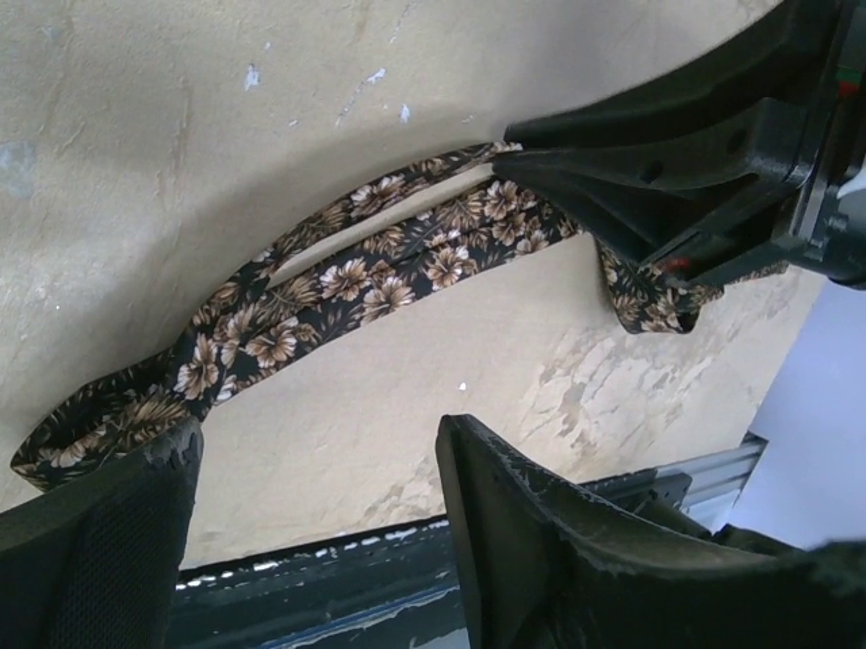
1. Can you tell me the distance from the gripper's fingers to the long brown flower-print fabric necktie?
~10.4 cm.
